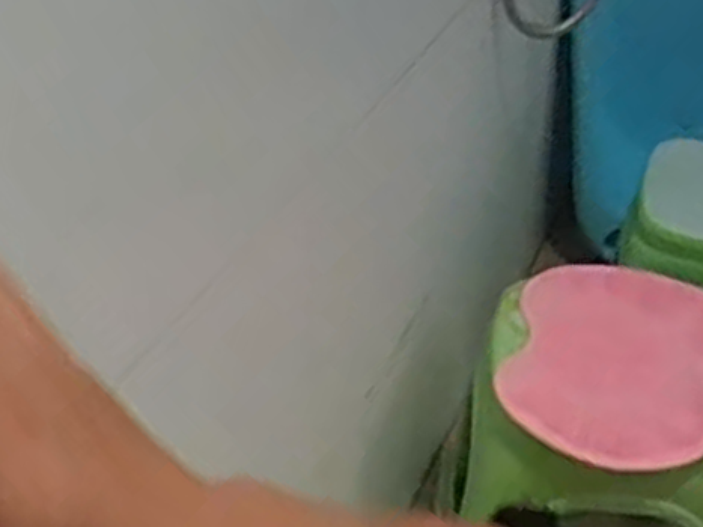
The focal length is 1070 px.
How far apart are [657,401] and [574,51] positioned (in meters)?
0.631

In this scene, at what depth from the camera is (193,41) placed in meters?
1.123

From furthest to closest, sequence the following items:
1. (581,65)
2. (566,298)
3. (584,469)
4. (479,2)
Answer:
(581,65), (479,2), (566,298), (584,469)

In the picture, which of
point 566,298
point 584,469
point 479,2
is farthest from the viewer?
point 479,2

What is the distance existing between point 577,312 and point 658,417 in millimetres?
135

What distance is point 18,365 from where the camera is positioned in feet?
1.043

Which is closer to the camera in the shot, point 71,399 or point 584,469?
point 71,399

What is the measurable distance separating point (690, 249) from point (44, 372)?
0.828 metres

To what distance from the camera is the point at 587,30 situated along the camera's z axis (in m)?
1.323

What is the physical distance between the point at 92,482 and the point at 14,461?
2.2cm

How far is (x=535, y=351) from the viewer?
912 millimetres

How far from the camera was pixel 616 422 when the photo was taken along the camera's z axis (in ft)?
2.799

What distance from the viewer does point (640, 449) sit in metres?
0.840

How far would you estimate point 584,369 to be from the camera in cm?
90.2

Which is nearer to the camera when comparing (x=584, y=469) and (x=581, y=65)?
(x=584, y=469)

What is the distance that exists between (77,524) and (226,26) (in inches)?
34.97

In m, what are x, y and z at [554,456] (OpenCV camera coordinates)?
(0.162, 0.154, 0.847)

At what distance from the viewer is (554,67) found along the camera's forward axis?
130.3 centimetres

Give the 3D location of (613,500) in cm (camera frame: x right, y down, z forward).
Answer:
(21.4, 19.4, 86.5)

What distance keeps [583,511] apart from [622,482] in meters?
0.049

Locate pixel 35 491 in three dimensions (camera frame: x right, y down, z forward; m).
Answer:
(-0.086, 0.062, 0.298)

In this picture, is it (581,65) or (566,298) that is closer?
(566,298)

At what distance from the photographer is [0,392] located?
1.000 feet
